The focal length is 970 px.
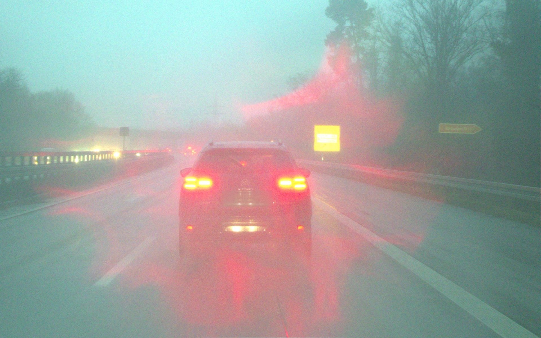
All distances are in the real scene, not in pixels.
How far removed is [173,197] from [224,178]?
66 centimetres

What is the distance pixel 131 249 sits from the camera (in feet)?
38.8

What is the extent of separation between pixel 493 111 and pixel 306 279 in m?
23.9

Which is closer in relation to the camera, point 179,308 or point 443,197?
point 179,308

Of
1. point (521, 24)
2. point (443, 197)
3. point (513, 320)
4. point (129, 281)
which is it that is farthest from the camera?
point (521, 24)

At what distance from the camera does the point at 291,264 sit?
1192 cm

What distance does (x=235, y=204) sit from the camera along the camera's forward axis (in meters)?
11.8

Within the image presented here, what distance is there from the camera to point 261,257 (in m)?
11.7

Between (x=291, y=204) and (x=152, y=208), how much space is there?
171cm

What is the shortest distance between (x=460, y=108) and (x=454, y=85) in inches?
32.4

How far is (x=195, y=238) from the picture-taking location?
38.9ft

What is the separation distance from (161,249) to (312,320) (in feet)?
6.75

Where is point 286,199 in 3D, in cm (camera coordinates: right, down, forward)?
(22, 41, 1179)

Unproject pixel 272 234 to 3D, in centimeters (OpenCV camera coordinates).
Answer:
(5, 83, 1177)

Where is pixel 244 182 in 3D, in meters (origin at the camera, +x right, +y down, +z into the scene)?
(-0.30, 0.20, 11.81)

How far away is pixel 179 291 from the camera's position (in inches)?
465

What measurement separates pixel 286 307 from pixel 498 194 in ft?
78.5

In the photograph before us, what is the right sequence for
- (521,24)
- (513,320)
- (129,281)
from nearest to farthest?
(513,320) → (129,281) → (521,24)

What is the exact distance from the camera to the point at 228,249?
11.8 m

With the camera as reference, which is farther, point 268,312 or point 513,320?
point 268,312

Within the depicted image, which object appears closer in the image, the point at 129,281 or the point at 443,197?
the point at 129,281

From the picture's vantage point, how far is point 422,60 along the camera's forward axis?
114ft

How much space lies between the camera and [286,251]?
11.7 metres
